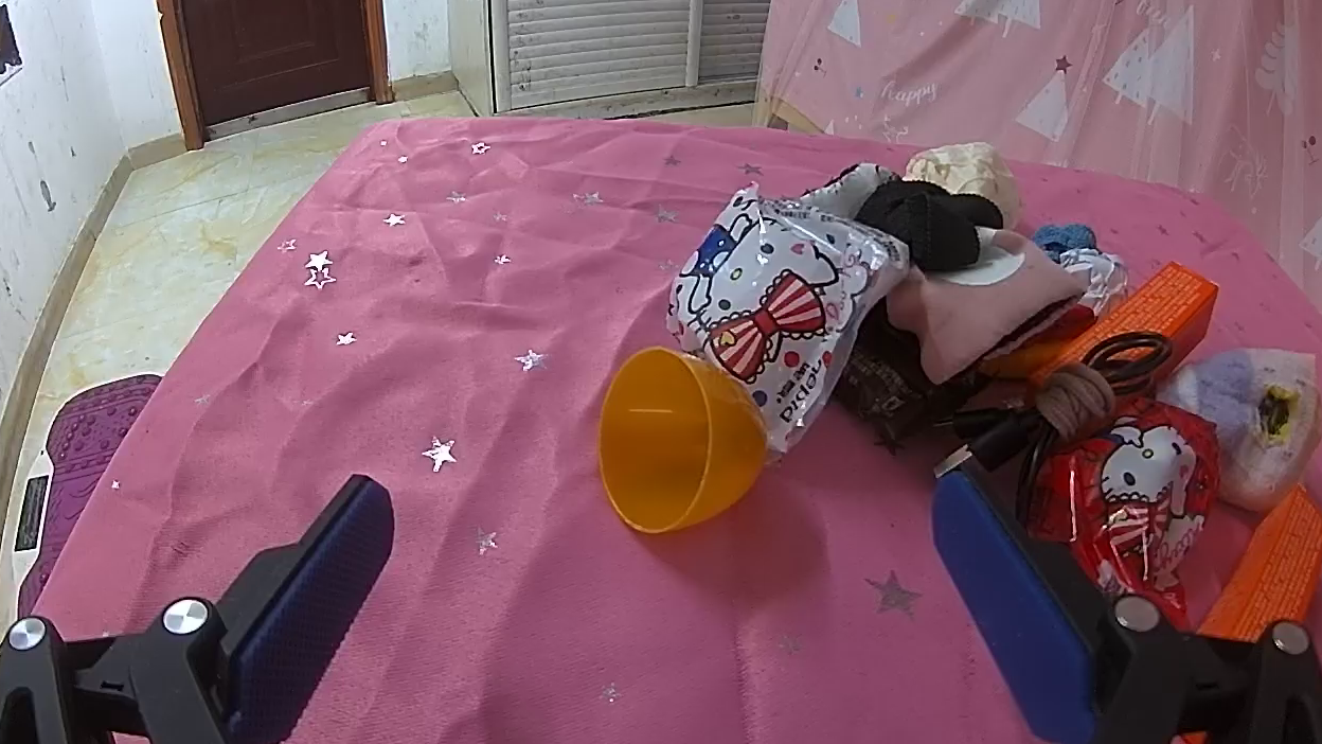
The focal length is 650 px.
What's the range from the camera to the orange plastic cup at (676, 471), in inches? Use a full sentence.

The distance from the camera to the orange plastic cup at (676, 471) is 6.2 in.

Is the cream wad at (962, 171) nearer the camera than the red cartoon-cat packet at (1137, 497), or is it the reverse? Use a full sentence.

Out of the cream wad at (962, 171) and the red cartoon-cat packet at (1137, 497), closest to the camera is the red cartoon-cat packet.

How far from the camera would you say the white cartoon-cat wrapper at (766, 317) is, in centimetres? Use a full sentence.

The white cartoon-cat wrapper at (766, 317) appears at a camera distance of 16.4 cm.

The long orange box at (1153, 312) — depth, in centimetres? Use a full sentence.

The distance from the camera to the long orange box at (1153, 312) is 16.7 cm.

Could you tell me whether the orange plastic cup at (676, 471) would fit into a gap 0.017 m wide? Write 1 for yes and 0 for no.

0

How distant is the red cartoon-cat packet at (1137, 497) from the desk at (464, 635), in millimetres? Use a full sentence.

The 3D distance between the desk at (464, 635) and the red cartoon-cat packet at (1137, 497) comes to 158 mm.

